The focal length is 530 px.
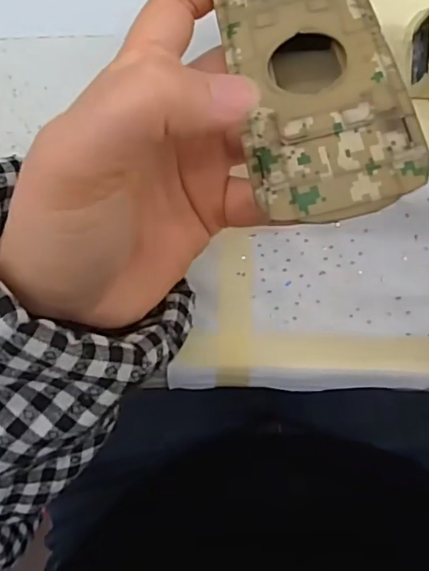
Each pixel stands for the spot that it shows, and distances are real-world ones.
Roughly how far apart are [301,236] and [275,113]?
91 millimetres

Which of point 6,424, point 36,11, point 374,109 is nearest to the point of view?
point 374,109

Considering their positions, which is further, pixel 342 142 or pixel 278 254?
pixel 278 254

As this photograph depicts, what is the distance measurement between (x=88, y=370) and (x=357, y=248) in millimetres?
134

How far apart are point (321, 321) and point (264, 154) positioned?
109 millimetres

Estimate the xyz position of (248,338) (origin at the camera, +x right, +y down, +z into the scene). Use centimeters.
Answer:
(1.5, 2.2, 24.4)

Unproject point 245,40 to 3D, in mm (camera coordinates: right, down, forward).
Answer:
(11, -82, 168)

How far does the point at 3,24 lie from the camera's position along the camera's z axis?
0.786ft

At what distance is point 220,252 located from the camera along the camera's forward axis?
0.239m

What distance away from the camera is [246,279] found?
0.241 metres

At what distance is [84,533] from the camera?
43.8cm

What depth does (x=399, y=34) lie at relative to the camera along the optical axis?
0.230 metres

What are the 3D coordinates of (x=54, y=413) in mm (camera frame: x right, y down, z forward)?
(-49, 38, 173)

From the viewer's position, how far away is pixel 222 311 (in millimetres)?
242

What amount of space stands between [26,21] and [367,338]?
216 mm

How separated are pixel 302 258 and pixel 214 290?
42 millimetres

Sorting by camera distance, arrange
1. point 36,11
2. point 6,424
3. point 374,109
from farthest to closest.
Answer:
point 36,11 → point 6,424 → point 374,109

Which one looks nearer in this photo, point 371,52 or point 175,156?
point 371,52

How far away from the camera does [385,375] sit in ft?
0.813

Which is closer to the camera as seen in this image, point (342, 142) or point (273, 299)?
point (342, 142)

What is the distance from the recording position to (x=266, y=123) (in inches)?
6.12

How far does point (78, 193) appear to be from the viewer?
0.430 feet
